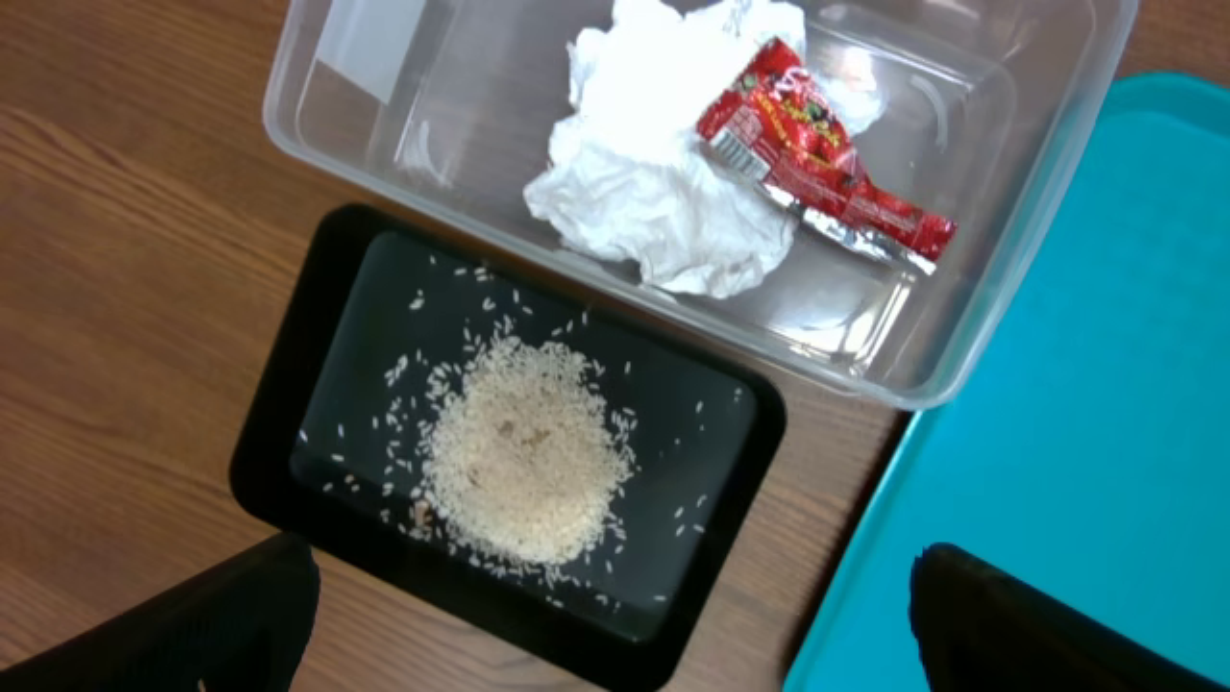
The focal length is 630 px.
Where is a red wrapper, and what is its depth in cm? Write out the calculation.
Pixel: (771, 127)
Endpoints: (735, 83), (923, 270)
Apparent size = sqrt((923 - 735)^2 + (270 - 83)^2) = 265 px
Real size ≈ 13.0 cm
Depth = focal length * real size / apparent size = 630 * 13.0 / 265 = 30.9 cm
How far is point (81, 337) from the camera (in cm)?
40.7
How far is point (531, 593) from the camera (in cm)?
37.4
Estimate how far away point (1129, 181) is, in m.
0.323
